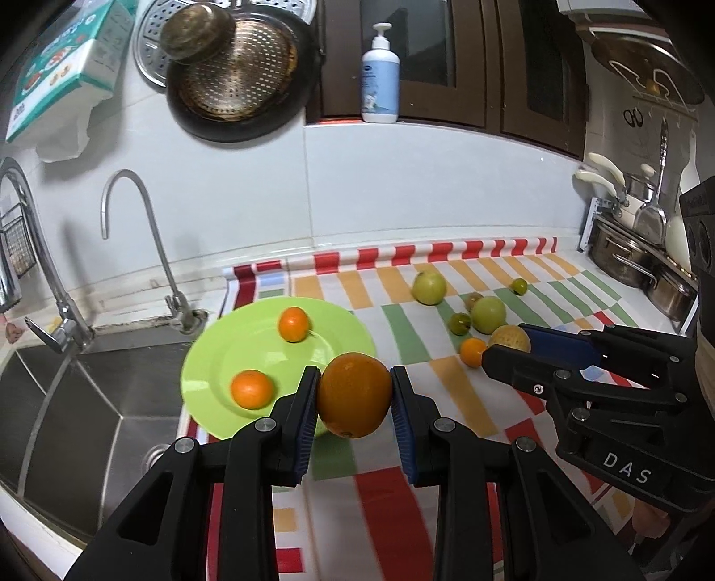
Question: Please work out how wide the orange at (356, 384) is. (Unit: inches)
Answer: My estimate is 1.2 inches.

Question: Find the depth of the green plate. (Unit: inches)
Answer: Its depth is about 12.9 inches.

